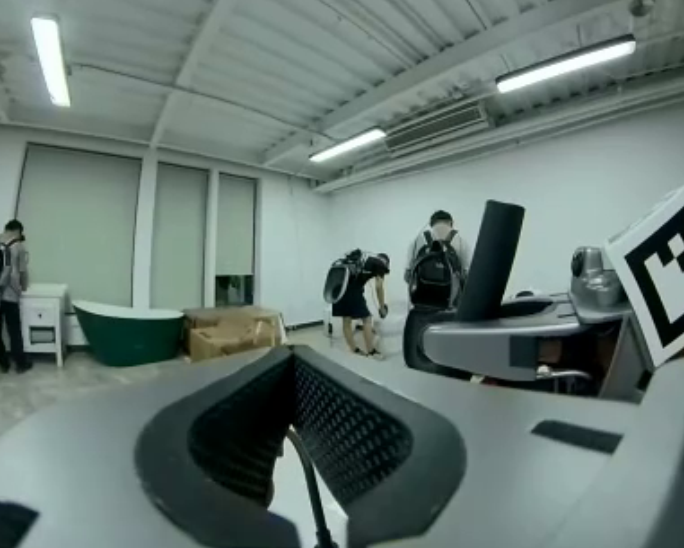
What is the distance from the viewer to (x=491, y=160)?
127.95 inches

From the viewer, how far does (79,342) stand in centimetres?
239.1

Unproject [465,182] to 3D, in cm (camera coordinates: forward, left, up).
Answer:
(350.8, -172.7, 117.2)

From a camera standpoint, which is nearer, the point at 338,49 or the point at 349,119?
the point at 338,49

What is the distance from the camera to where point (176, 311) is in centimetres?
315.4

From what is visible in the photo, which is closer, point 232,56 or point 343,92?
point 232,56

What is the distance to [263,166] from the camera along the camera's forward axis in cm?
378.0

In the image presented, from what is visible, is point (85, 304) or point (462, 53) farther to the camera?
point (85, 304)

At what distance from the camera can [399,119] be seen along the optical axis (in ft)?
9.805

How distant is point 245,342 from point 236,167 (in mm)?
2716

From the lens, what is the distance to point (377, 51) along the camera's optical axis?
1807 millimetres

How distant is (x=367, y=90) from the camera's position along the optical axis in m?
2.387

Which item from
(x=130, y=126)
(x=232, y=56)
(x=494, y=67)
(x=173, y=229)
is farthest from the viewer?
(x=173, y=229)

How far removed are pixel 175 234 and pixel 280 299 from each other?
6.543 feet

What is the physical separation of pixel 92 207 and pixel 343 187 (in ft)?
13.290

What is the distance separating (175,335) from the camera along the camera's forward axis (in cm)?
289.6

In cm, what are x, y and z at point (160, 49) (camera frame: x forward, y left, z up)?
(136.7, 141.0, 175.9)

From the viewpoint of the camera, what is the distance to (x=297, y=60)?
6.000 feet

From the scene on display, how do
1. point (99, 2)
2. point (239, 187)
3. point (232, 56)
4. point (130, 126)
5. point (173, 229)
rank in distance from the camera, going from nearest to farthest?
point (99, 2) < point (232, 56) < point (130, 126) < point (173, 229) < point (239, 187)

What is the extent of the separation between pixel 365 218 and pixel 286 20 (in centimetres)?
343.6

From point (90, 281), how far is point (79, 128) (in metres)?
1.935

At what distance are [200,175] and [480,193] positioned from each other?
12.986 feet

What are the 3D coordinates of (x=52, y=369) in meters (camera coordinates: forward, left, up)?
(1.828, 2.777, -1.178)
